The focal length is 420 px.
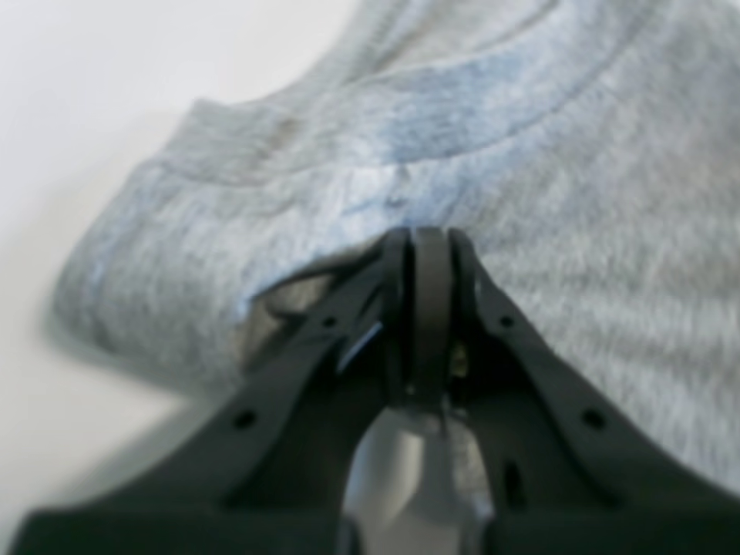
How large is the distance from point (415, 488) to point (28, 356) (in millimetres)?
99

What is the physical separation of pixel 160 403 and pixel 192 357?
0.047 feet

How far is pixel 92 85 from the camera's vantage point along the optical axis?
0.12 metres

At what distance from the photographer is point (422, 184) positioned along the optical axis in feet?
0.41

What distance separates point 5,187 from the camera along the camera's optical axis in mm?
115

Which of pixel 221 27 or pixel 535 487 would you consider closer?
pixel 535 487

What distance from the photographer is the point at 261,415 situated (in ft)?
0.21

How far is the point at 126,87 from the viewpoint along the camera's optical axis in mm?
124

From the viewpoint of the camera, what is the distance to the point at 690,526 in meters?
0.04

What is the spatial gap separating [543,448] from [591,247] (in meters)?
0.08

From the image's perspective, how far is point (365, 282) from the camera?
9.8 cm

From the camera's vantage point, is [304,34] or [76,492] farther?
[304,34]

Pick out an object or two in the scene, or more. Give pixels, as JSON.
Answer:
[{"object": "ribbed collar", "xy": [455, 116]}]

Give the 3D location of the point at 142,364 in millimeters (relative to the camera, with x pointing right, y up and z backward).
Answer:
(-53, -21, -106)

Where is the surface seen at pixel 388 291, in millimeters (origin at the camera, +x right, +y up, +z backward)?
(4, -3, -93)

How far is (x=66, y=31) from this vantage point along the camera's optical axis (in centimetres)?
12.5

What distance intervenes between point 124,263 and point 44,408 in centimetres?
3.7
